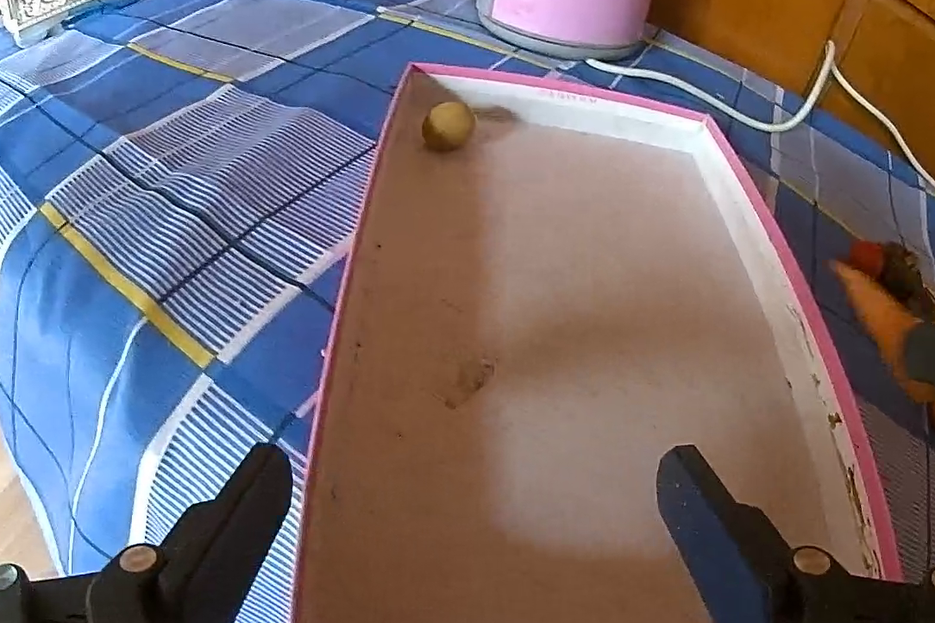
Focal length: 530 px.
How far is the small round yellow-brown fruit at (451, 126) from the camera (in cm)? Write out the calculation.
Real size ≈ 2.7 cm
Edges: (422, 126), (474, 126)
Apparent size = 474 - 422 = 52 px
Distance = focal length · real size / apparent size = 530 · 2.7 / 52 = 27.5 cm
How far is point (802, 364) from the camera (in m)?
0.193
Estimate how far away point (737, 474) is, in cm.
17.0
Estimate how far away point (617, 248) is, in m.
0.239
